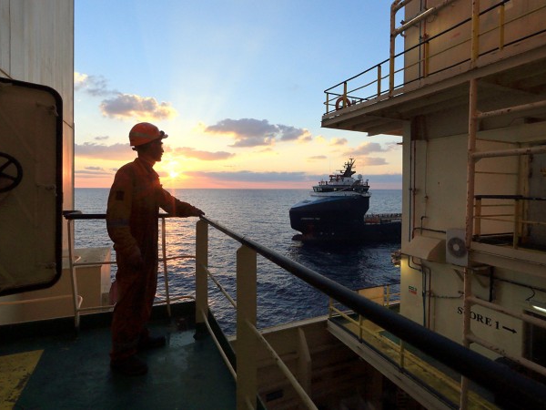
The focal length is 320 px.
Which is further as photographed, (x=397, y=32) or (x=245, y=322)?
(x=397, y=32)

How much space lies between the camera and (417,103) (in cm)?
817

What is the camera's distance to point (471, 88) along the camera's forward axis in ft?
19.9

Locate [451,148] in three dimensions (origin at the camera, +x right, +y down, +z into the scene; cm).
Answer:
(466, -146, 844)

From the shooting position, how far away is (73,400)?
2.58 meters

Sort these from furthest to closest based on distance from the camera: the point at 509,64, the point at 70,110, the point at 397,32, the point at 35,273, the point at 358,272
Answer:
the point at 358,272, the point at 70,110, the point at 397,32, the point at 509,64, the point at 35,273

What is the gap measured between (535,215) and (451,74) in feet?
11.9

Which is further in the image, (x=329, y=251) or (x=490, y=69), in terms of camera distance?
(x=329, y=251)

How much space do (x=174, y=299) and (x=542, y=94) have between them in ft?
26.6

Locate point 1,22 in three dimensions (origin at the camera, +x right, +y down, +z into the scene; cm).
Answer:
(-410, -275, 482)

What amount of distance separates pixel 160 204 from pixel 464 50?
811 centimetres

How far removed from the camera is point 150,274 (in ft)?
10.3

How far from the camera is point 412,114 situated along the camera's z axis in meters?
9.18

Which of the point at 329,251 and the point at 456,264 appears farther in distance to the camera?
the point at 329,251

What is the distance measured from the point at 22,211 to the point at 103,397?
5.26ft

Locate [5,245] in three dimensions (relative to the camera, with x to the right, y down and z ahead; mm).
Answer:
(-1911, 289, 2276)

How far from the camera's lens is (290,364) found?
1073cm

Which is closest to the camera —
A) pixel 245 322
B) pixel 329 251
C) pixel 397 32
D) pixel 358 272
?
pixel 245 322

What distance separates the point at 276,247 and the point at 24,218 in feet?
140

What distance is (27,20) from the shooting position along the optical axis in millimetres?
6283

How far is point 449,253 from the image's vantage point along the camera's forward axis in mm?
6693

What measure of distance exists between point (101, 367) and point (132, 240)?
4.36ft

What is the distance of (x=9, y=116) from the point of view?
218 centimetres
